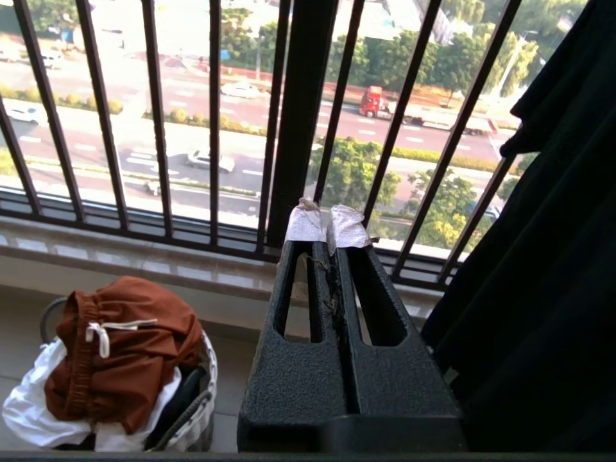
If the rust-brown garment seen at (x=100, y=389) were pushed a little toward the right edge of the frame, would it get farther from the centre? no
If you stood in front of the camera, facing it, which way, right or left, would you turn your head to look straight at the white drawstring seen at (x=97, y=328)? right
